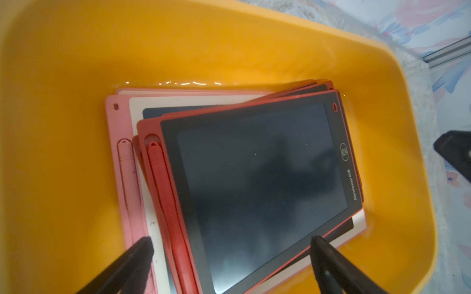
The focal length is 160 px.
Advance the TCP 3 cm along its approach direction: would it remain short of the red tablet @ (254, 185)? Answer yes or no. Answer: Yes
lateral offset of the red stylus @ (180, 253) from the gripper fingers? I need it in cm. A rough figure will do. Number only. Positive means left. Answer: 4
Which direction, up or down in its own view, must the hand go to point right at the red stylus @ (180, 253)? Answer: down
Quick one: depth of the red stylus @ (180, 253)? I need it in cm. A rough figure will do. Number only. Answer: 12
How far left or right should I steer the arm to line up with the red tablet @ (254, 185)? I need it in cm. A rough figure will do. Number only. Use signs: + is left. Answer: -2
